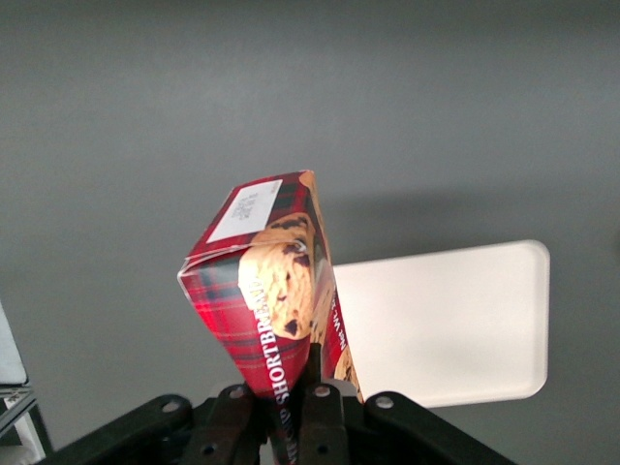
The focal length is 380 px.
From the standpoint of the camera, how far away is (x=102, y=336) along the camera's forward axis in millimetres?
527

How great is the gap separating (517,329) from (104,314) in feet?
1.879

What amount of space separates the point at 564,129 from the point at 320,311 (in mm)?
456

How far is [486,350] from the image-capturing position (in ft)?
1.722

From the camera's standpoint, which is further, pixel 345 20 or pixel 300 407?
pixel 345 20

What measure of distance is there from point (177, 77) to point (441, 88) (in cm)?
30.9

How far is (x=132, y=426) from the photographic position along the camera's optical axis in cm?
10.0

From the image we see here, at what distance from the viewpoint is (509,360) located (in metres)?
0.529

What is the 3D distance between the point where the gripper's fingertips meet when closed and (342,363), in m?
0.026

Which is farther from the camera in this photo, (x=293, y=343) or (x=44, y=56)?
(x=44, y=56)

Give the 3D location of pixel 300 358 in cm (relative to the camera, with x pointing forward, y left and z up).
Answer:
(11.2, 0.4, -3.6)

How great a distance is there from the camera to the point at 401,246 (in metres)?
0.491

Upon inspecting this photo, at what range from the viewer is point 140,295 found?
51.0 cm

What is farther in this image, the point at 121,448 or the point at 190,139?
the point at 190,139

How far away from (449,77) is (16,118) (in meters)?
0.518

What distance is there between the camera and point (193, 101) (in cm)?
44.5

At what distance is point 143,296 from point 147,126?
225 millimetres

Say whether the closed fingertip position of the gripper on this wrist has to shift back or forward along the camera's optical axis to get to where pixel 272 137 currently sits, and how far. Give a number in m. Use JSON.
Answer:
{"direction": "forward", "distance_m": 0.291}

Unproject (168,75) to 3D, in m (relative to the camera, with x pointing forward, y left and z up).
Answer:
(0.438, 0.169, 0.190)

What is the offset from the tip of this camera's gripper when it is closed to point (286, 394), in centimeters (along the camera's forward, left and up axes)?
(-5.0, -0.4, 0.5)

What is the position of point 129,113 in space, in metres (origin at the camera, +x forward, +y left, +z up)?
(0.449, 0.220, 0.149)

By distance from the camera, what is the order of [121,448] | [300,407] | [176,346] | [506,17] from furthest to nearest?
[176,346], [506,17], [300,407], [121,448]

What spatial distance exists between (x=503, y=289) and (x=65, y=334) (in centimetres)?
60.9

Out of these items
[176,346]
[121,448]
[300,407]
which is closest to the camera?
[121,448]

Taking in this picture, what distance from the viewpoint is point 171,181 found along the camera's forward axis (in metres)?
0.469

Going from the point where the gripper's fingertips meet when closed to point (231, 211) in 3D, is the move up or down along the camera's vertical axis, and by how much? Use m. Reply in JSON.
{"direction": "up", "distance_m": 0.061}

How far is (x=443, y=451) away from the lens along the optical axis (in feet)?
0.287
